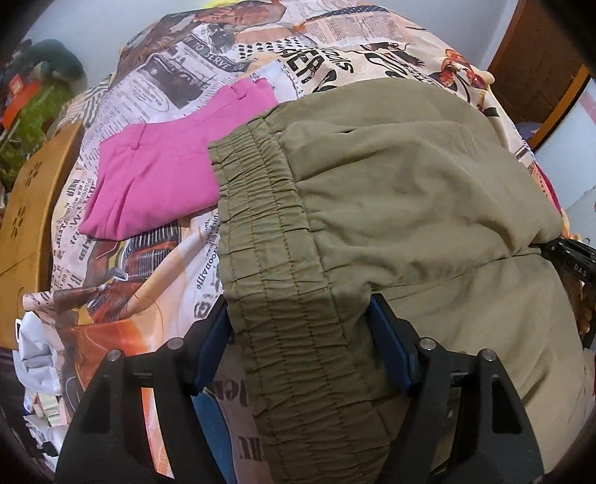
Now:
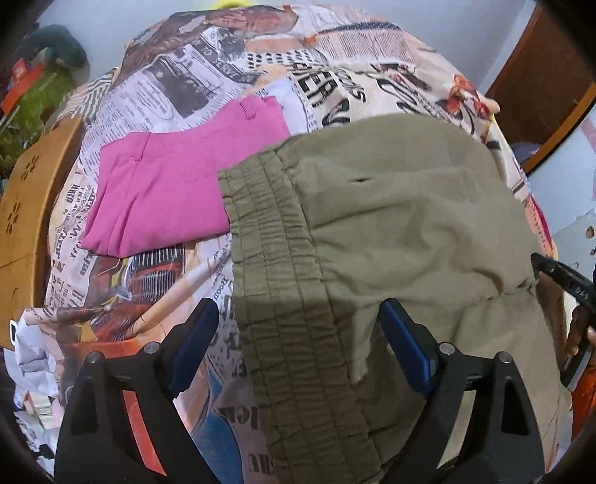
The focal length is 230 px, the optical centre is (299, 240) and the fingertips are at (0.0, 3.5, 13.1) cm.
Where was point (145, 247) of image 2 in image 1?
[141, 227]
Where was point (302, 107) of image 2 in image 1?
[292, 85]
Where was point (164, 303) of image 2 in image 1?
[157, 278]
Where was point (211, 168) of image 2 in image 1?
[205, 146]
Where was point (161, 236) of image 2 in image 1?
[155, 214]
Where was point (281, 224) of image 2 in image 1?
[268, 180]
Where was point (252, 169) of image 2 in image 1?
[240, 136]
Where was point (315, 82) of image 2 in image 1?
[303, 60]
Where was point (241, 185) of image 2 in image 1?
[230, 151]
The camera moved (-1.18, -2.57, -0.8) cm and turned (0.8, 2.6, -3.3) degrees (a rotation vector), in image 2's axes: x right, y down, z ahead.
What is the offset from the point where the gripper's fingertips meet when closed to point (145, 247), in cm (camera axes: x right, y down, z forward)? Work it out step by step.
Same point in image 1: (141, 227)
Lens distortion: too large to triangulate
Depth by eye ≈ 18.7 cm
Right of the camera ≈ -15.0 cm
Down from the camera ≈ 0.7 cm
Offset = (right, down, depth) - fingertips = (-15.0, 0.7, 18.7) - (0.0, 3.5, 13.1) = (-15.0, -2.8, 5.6) cm
Between the fingers? no
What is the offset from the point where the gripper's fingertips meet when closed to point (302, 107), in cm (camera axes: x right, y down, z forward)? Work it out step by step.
Same point in image 1: (292, 85)
Lens distortion: too large to triangulate
Depth by eye ≈ 23.7 cm
Right of the camera ≈ 0.4 cm
Down from the camera ≈ -15.5 cm
Offset = (right, down, depth) - fingertips = (0.4, -15.5, 23.7) - (0.0, 3.5, 13.1) = (0.4, -19.0, 10.6) cm
Between the fingers? no
